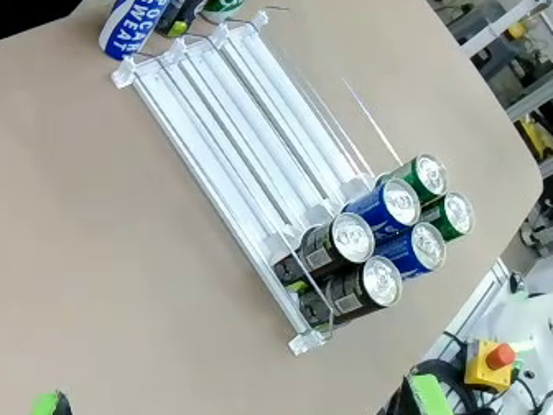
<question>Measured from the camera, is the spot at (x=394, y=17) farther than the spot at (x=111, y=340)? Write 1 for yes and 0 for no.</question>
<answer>1</answer>
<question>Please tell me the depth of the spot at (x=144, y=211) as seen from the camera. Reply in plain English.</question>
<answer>Its depth is about 0.612 metres.</answer>
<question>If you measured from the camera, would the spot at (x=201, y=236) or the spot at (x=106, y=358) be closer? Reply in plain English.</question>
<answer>Going with the spot at (x=106, y=358).</answer>
